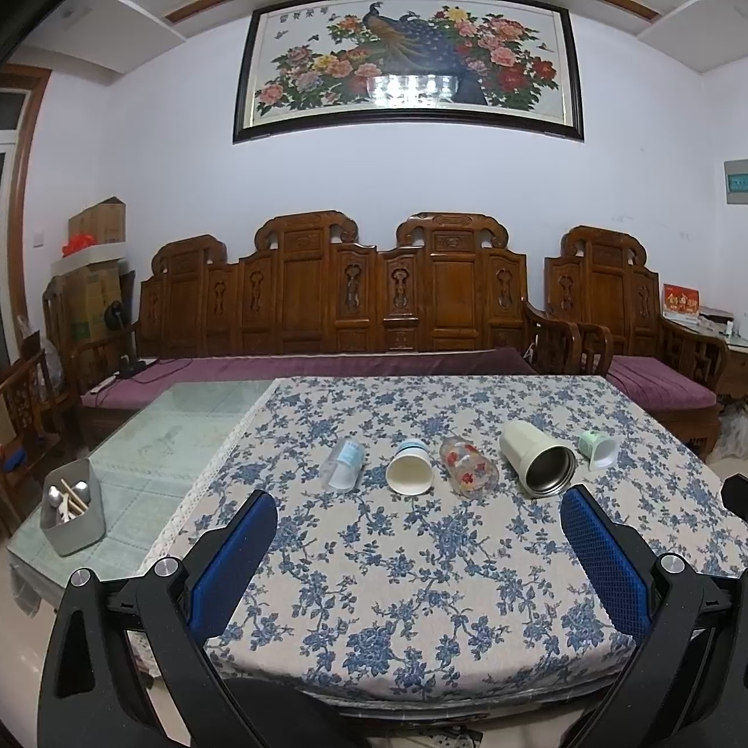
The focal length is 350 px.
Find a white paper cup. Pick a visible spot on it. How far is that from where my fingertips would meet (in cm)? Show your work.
Where the fingertips would meet: at (419, 483), depth ~ 13.1 cm
White paper cup: at (409, 473), depth ~ 52.5 cm
Forward = object depth - fingertip depth = 52.5 - 13.1 = 39.4 cm
Right of the fingertips ~ -1.6 cm
Down from the fingertips ~ 9.0 cm
Distance = sqrt(forward**2 + right**2 + down**2) = sqrt(39.4**2 + (-1.6)**2 + 9.0**2) = 40.4 cm
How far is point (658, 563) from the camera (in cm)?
6.6
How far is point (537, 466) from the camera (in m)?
0.55
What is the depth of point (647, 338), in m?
1.61
